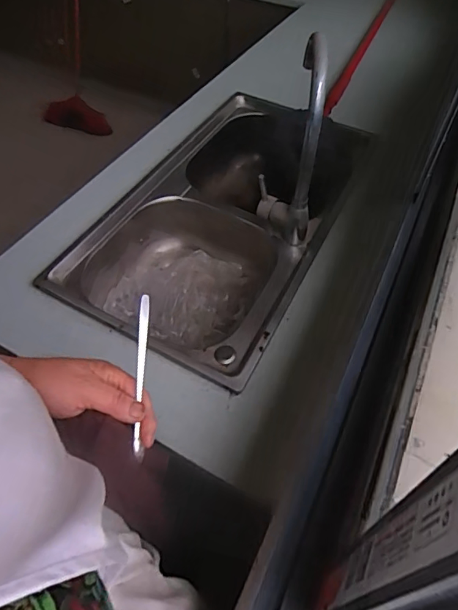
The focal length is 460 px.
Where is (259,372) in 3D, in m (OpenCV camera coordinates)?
(0.047, 0.093, 0.721)

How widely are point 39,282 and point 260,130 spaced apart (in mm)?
677

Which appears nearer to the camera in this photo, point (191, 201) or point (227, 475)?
point (227, 475)

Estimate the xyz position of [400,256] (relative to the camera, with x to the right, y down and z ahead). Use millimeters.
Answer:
(227, -70, 603)

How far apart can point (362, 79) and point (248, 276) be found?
908mm

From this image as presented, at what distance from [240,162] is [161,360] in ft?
2.416

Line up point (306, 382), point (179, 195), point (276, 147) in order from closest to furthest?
point (306, 382) → point (179, 195) → point (276, 147)

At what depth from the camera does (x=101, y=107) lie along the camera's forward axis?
234.7 cm

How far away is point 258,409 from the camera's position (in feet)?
2.276

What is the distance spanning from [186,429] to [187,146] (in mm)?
657

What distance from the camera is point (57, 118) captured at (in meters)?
2.431

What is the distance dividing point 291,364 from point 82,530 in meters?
0.517

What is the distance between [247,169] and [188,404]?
2.557 feet

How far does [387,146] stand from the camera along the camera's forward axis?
41.21 inches

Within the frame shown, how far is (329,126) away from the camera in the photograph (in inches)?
42.34

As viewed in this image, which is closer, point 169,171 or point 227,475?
point 227,475

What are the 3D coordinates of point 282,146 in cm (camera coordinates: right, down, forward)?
(13.6, -40.6, 110.1)

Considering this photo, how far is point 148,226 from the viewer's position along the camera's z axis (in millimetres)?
987

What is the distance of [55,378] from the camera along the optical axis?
396 mm

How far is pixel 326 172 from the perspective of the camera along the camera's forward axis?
968 mm

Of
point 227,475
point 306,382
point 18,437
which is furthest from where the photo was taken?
point 306,382

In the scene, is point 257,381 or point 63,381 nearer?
point 63,381

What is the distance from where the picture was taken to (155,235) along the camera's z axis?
993mm
